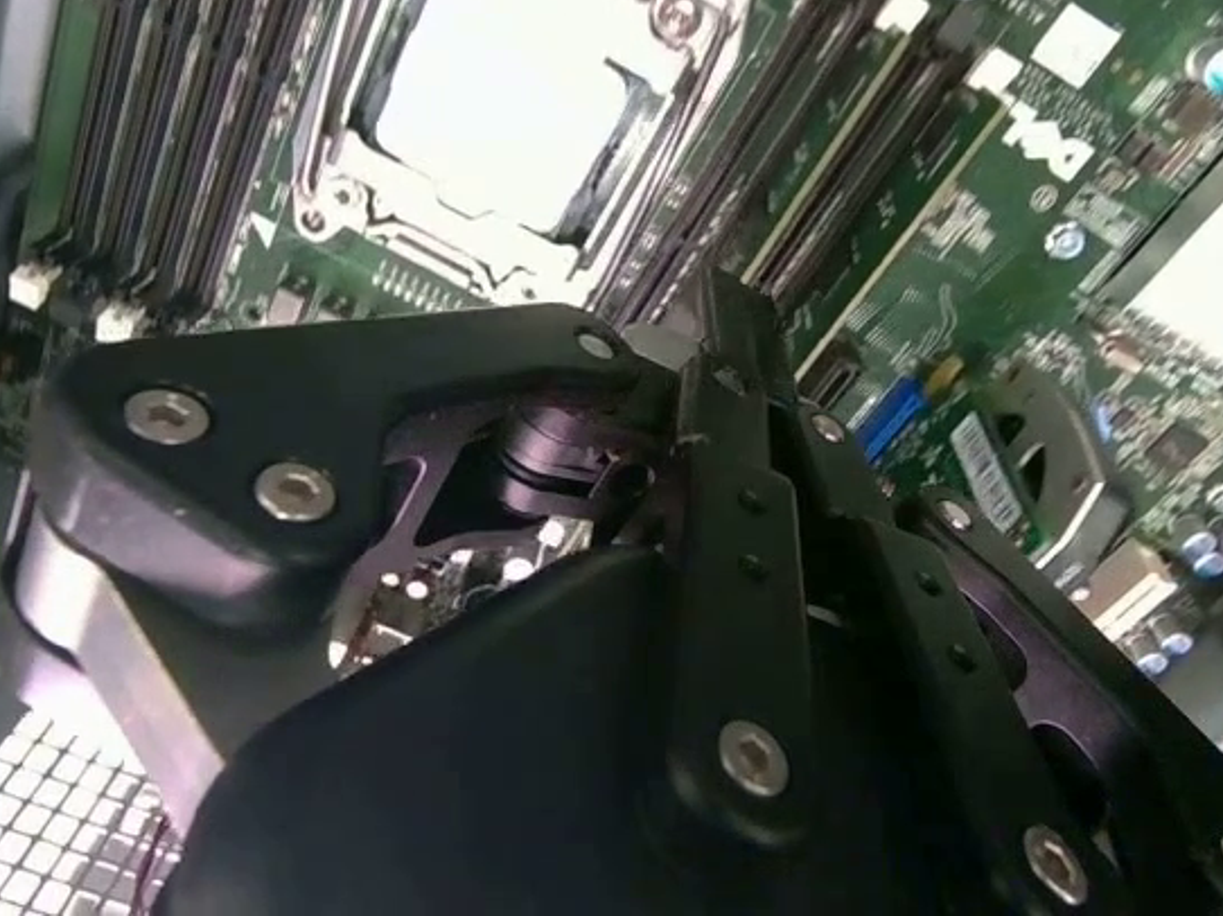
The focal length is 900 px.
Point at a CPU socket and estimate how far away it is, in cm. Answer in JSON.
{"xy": [517, 82], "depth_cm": 18.1}
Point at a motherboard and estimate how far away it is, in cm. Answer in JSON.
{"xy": [1023, 104], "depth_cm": 18.3}
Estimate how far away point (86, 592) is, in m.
0.069
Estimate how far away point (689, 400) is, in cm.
12.3
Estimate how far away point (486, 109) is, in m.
0.184
